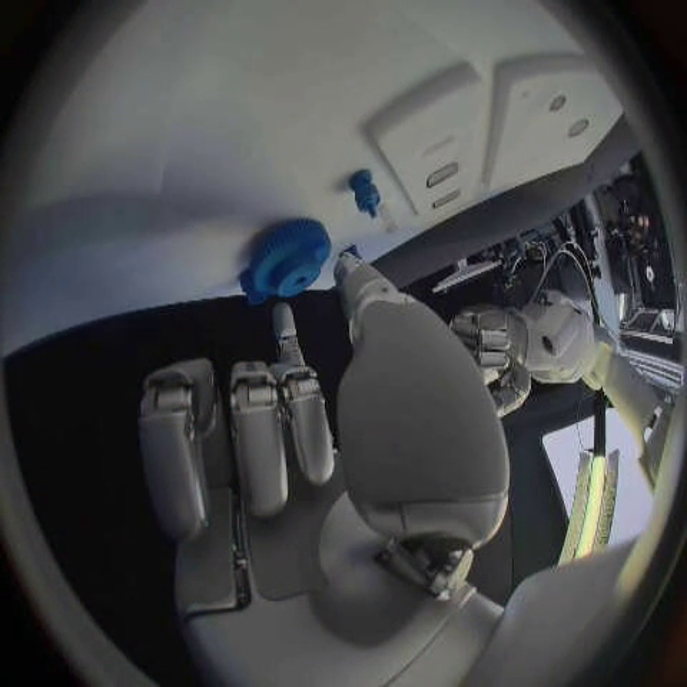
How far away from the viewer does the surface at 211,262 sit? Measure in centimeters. approx. 10.7 centimeters
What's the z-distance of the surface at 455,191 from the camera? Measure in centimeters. approx. 11.4 centimeters
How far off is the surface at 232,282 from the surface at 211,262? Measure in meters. approx. 0.040 meters
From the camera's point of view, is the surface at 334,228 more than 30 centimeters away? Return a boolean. false
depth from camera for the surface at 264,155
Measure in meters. approx. 0.059 meters
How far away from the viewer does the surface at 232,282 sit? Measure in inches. approx. 5.8 inches
